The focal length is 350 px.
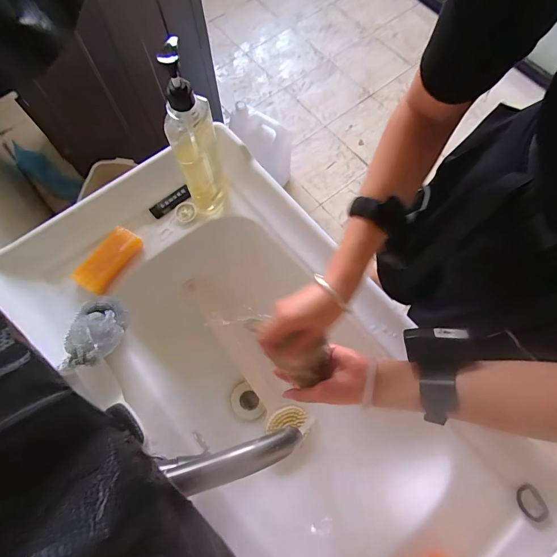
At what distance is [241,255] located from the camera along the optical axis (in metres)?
0.64

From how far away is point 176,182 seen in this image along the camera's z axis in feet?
2.02

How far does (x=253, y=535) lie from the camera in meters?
0.47

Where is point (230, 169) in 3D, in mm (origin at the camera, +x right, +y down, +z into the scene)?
(-81, -186, 597)

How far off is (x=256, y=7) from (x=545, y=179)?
1.95 m

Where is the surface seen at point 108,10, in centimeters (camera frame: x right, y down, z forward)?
(-43.5, -68.6, 89.9)

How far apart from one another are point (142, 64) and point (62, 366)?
99.0 centimetres

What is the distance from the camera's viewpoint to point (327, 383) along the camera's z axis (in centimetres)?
44.1

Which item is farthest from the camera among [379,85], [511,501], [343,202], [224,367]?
[379,85]

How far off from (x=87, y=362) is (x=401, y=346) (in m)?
0.44

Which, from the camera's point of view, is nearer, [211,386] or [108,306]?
[108,306]

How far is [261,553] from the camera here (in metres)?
0.46

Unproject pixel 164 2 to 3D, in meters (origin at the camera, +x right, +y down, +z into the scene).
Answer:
(-0.299, -0.721, 0.917)

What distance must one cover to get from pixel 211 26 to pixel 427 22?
1049mm

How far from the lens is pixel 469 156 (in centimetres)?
50.1

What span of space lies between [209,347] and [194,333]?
3.6cm

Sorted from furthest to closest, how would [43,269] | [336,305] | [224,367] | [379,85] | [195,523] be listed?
[379,85] → [224,367] → [43,269] → [336,305] → [195,523]

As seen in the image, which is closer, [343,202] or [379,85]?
[343,202]

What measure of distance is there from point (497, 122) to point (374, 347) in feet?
1.16

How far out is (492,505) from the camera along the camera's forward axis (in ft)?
1.50

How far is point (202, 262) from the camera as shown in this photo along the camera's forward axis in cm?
63.4

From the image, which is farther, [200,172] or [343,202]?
[343,202]

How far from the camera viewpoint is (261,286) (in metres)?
0.66
